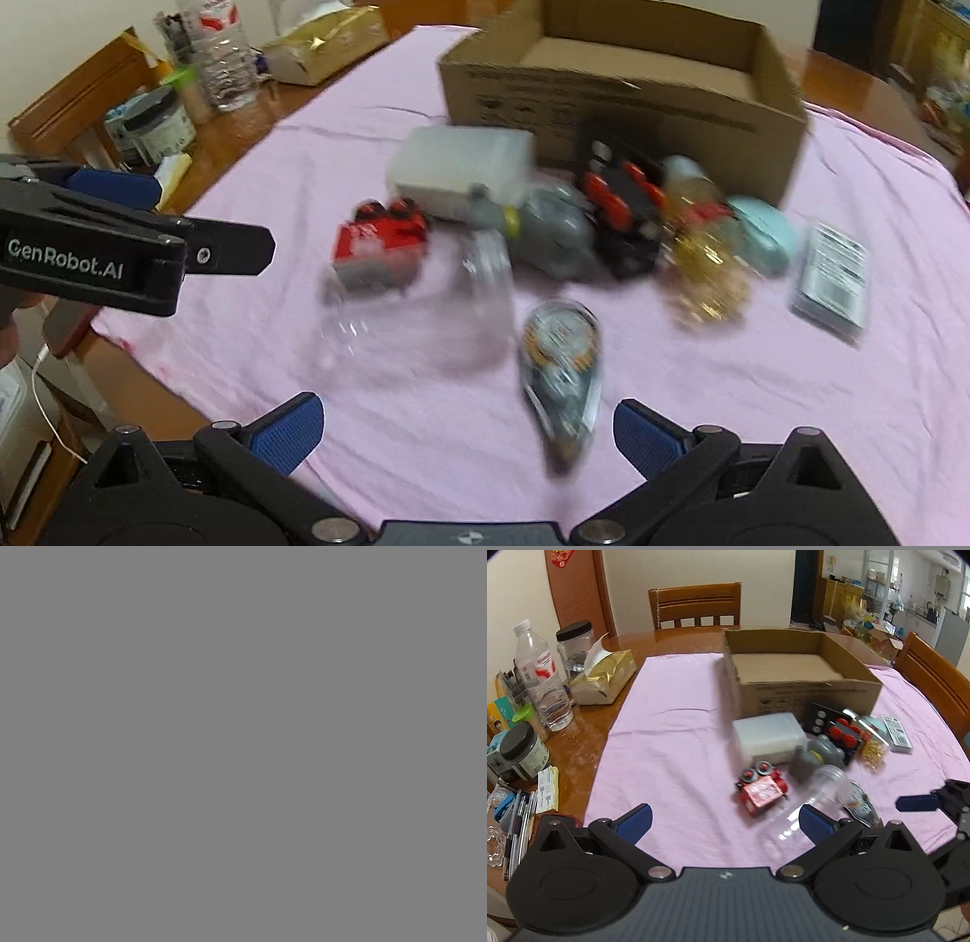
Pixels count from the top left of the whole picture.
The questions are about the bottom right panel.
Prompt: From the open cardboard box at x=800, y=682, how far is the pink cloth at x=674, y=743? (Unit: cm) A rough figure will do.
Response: 19 cm

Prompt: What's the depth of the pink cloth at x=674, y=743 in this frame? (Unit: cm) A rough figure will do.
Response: 31 cm

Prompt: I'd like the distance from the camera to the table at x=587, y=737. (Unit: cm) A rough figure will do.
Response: 33 cm

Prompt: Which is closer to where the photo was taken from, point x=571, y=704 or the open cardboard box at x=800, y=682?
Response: the open cardboard box at x=800, y=682

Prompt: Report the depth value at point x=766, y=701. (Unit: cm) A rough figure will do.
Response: 30 cm

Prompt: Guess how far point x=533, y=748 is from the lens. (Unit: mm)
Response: 243 mm

